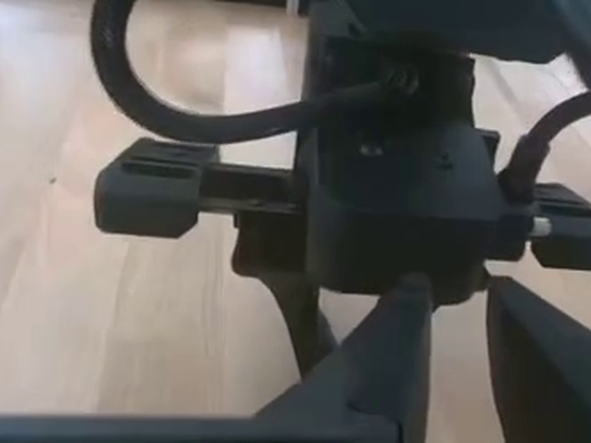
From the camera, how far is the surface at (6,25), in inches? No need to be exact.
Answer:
It's 20 inches away.
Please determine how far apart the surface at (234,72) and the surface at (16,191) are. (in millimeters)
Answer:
About 197 millimeters apart.
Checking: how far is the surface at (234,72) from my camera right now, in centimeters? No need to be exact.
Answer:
48 centimeters or so.
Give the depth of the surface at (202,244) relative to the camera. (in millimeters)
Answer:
Close to 320 millimeters.
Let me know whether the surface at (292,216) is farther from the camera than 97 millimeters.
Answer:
Yes.
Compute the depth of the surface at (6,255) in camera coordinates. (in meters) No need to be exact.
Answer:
It's about 0.30 meters away.
